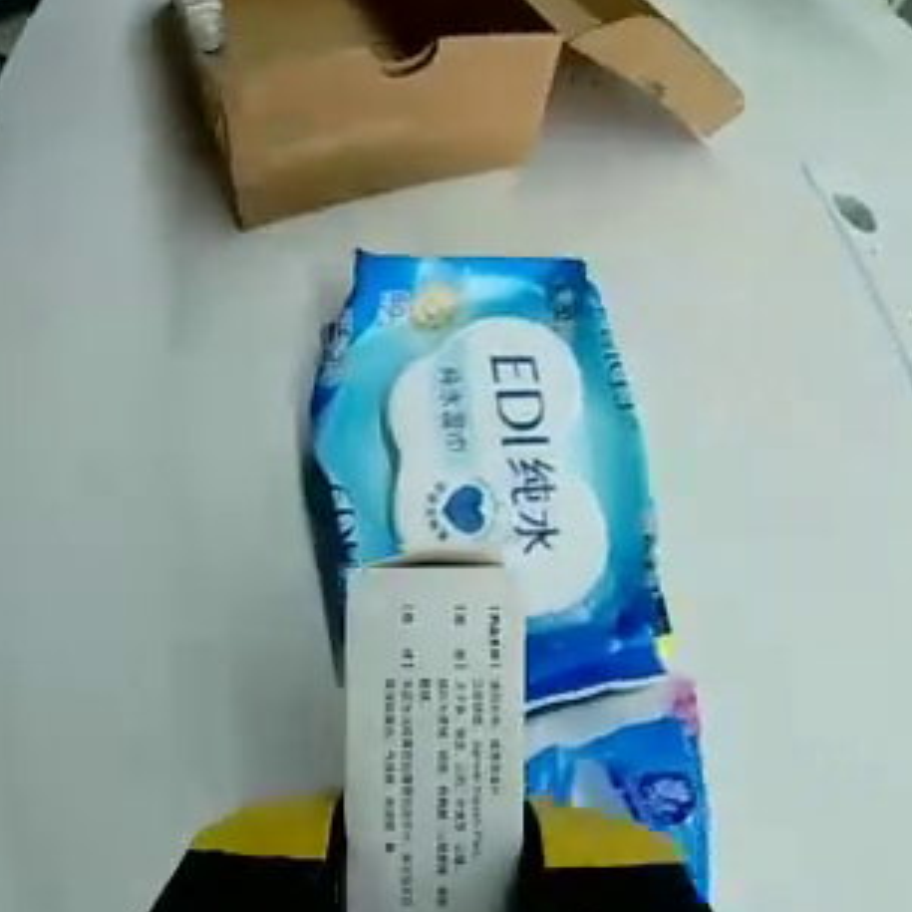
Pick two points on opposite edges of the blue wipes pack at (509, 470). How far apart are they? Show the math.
Physical size ≈ 11.3 cm
Edge pixels: (327, 496), (641, 453)
Apparent size = sqrt((641 - 327)^2 + (496 - 453)^2) = 317 px
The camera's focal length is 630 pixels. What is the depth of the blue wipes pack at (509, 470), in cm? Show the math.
Depth = focal length * physical size / apparent size = 630 * 11.3 / 317 = 22.5 cm
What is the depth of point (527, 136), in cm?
28.4
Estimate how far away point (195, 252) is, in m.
0.266
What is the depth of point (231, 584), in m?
0.224
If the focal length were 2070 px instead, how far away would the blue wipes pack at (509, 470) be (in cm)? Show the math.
Depth = focal length * physical size / apparent size = 2070 * 11.3 / 317 = 73.8 cm
